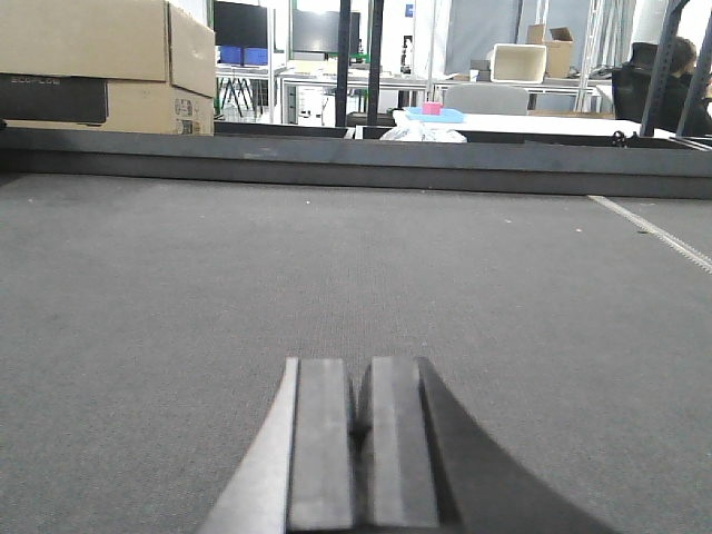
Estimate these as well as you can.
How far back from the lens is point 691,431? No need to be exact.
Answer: around 37 cm
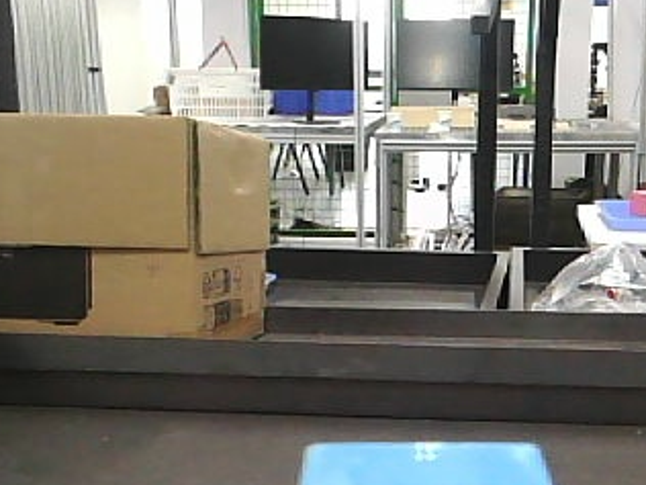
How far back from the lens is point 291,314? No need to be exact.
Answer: around 121 cm
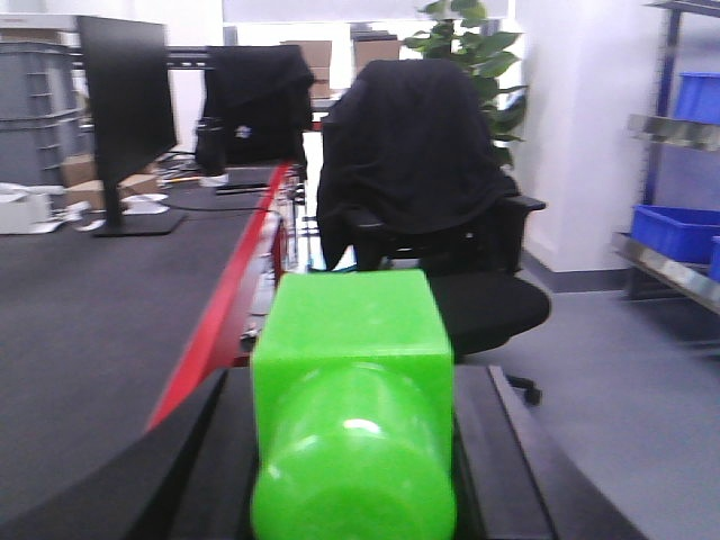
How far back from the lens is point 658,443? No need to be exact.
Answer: around 168 cm
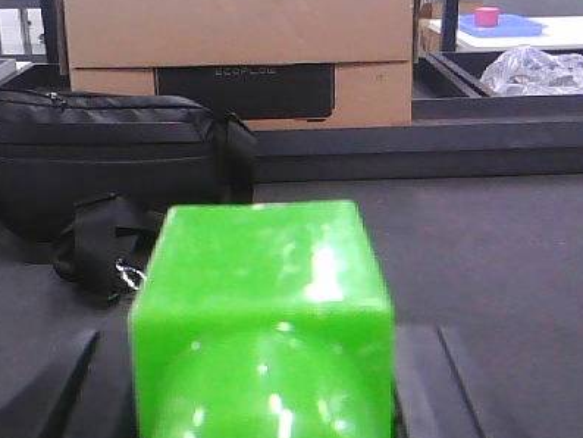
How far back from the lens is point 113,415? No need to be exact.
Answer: around 9 cm
